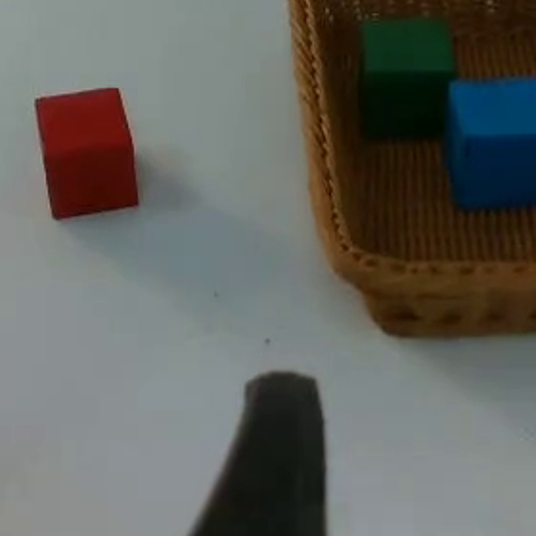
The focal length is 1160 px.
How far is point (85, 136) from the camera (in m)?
0.62
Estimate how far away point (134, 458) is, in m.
0.53
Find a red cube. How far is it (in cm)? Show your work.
Pixel: (85, 152)
Endpoints: (78, 93), (98, 212)
Apparent span = √((98 − 78)² + (212 − 93)²) = 121 px
Actual span ≈ 6.7 cm
Distance = focal length × actual span ÷ apparent span = 1160 × 6.7 ÷ 121 = 64.2 cm
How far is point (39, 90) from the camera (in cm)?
73.3
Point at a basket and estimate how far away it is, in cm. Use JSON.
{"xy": [517, 286], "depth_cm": 51.8}
